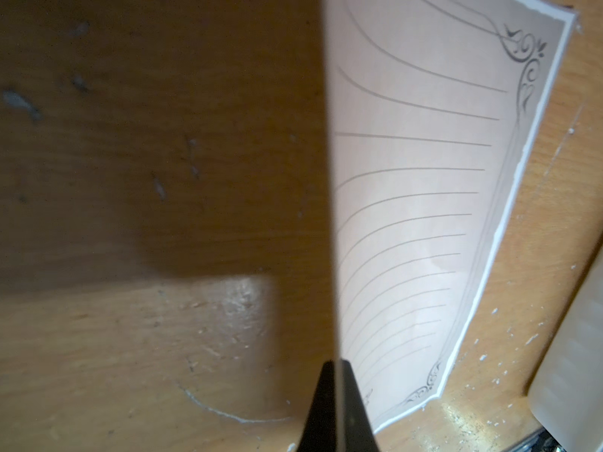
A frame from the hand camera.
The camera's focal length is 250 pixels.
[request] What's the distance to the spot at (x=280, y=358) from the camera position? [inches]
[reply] 5.0
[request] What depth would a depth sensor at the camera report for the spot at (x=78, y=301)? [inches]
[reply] 3.5
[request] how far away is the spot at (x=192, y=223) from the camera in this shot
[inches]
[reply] 3.6
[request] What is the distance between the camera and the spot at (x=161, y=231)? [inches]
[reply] 3.5
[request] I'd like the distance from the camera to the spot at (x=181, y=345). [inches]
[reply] 4.2
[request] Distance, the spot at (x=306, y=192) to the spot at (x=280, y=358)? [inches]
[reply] 3.1
